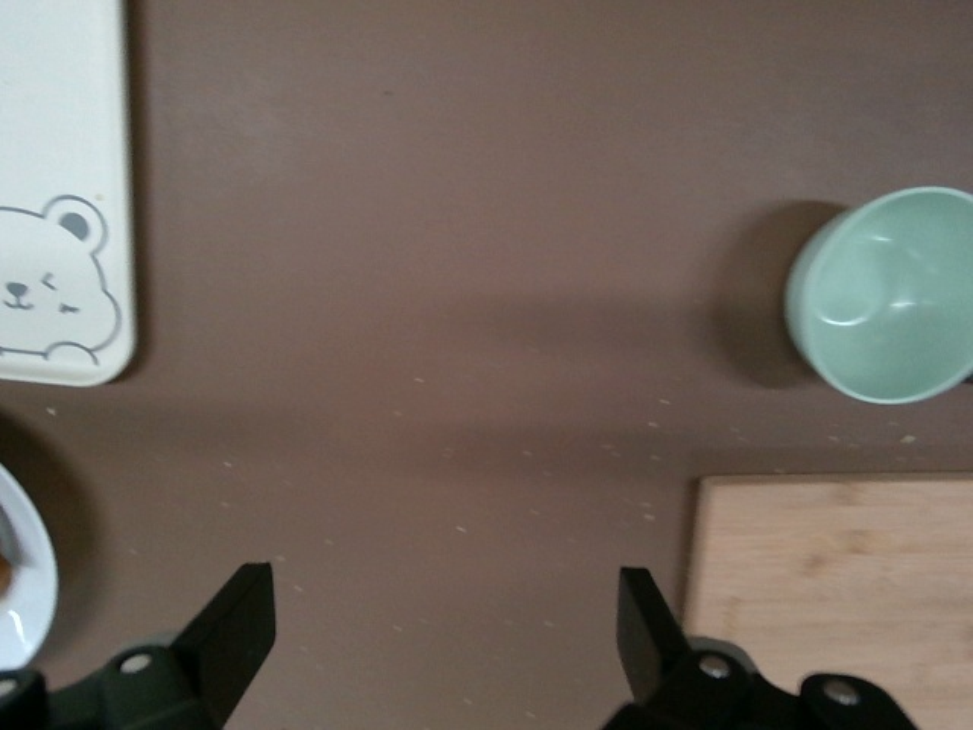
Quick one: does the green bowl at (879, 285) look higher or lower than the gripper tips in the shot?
Higher
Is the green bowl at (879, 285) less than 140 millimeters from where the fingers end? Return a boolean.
False
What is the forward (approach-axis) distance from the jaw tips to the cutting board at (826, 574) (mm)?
232
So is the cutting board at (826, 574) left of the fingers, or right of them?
right
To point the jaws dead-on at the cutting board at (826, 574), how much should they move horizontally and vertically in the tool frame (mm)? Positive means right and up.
[249, -113]
